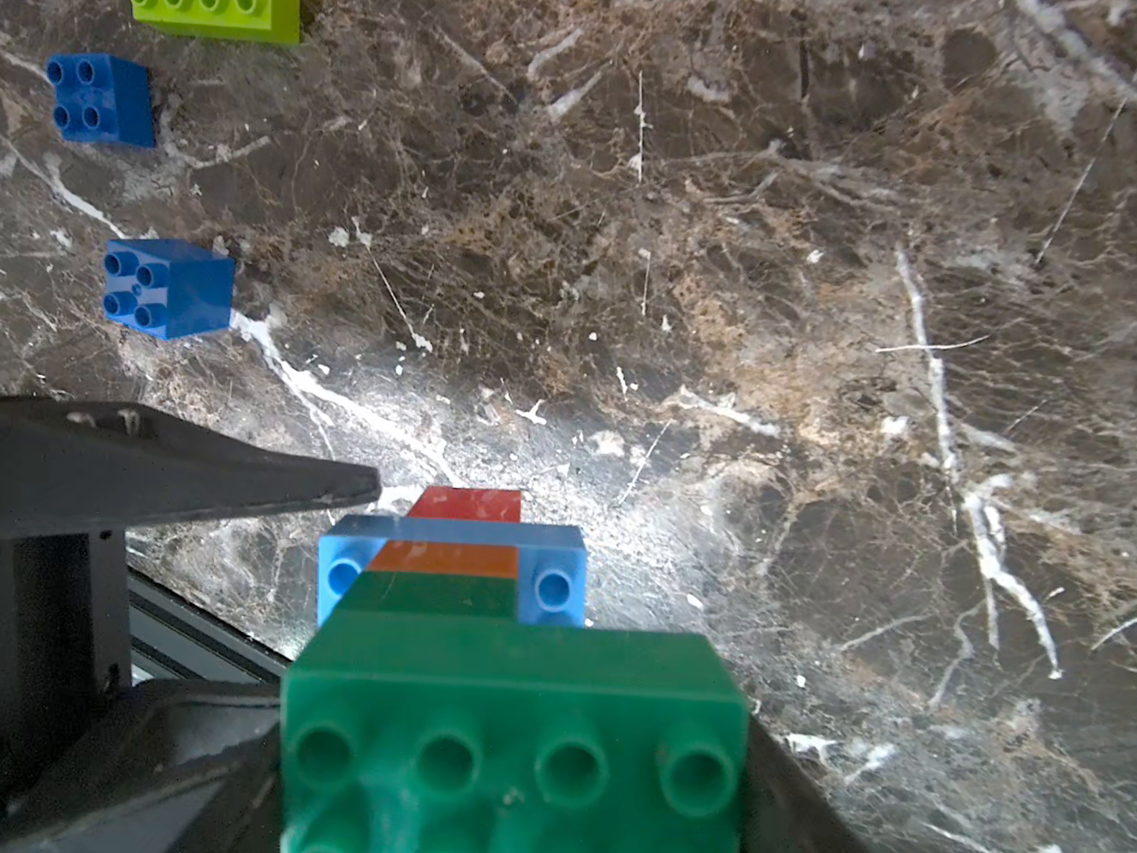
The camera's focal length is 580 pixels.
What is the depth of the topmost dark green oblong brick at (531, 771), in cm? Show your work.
Real size ≈ 6.0 cm
Opposite edges: (283, 753), (738, 786)
Size in the image = sqrt((738 - 283)^2 + (786 - 753)^2) = 456 px
Distance = focal length * real size / size in the image = 580 * 6.0 / 456 = 7.6 cm
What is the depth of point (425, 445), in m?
0.27
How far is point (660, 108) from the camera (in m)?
0.21
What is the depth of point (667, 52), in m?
0.21
